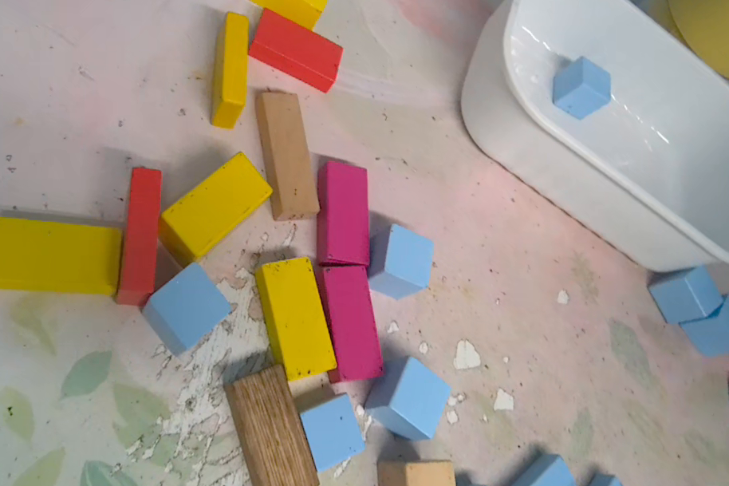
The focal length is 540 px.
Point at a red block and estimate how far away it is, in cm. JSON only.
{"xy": [142, 227], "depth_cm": 25.8}
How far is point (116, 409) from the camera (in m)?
0.254
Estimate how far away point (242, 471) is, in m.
0.265
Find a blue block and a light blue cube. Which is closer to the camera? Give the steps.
Blue block: pixel (407, 400), depth: about 27.9 cm
Light blue cube: pixel (402, 250), depth: about 31.0 cm
Depths: 27.9 < 31.0
Closer: blue block
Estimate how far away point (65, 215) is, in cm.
27.5
